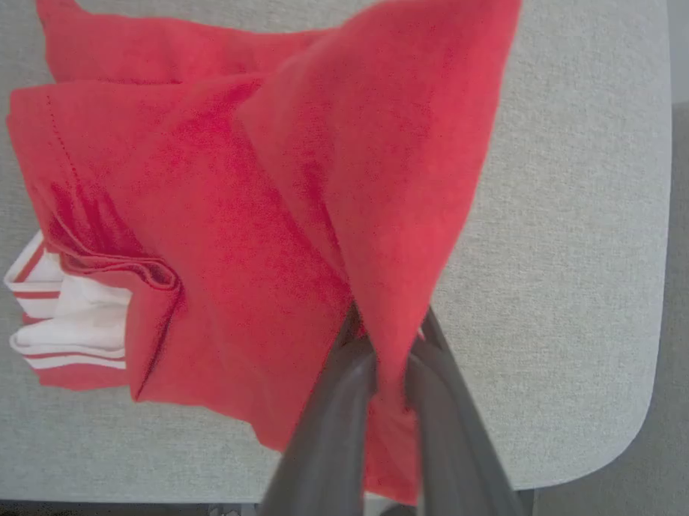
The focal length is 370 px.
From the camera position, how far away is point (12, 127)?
0.544 ft

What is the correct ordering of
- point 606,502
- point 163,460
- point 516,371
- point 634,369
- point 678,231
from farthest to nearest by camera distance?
point 606,502, point 678,231, point 634,369, point 516,371, point 163,460

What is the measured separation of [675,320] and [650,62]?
220 millimetres

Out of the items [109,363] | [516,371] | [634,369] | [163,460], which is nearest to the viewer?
[109,363]

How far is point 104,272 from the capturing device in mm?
166

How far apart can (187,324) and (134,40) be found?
0.131 metres

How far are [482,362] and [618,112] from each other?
203 millimetres

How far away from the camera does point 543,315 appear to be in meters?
0.234

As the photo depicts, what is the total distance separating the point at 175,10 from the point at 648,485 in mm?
531

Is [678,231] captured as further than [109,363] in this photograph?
Yes

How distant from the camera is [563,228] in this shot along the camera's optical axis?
23.5 centimetres

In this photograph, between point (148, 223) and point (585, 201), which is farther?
point (585, 201)

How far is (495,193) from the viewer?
22.4 cm

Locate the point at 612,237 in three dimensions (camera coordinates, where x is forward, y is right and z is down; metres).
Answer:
(0.246, 0.190, -0.015)

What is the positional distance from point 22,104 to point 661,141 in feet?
1.282

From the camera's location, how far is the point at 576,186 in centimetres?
23.6

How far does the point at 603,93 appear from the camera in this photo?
0.241 metres

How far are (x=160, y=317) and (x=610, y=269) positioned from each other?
0.914 ft

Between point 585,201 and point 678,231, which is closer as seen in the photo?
point 585,201

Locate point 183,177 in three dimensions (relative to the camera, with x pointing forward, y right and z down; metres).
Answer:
(0.160, -0.066, -0.033)

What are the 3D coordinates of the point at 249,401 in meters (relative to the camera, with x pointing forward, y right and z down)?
(0.168, -0.041, 0.064)

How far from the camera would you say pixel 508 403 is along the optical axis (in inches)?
9.10

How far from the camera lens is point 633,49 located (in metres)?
0.250
